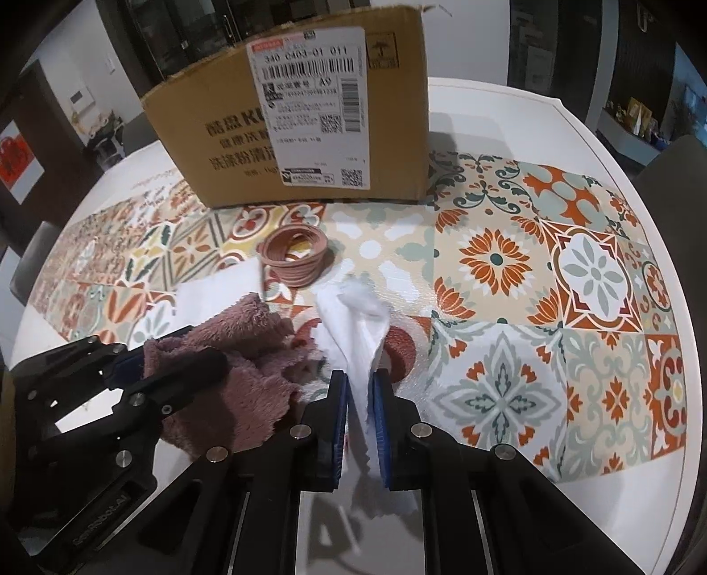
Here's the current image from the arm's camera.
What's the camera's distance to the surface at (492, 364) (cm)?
14 centimetres from the camera.

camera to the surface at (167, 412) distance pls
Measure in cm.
It's about 8 centimetres away.

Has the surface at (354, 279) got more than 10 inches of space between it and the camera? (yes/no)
No.

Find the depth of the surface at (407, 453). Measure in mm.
Approximately 69 millimetres.

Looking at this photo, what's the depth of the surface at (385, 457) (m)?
Maybe 0.07 metres.

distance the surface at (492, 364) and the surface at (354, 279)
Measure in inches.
roughly 4 inches

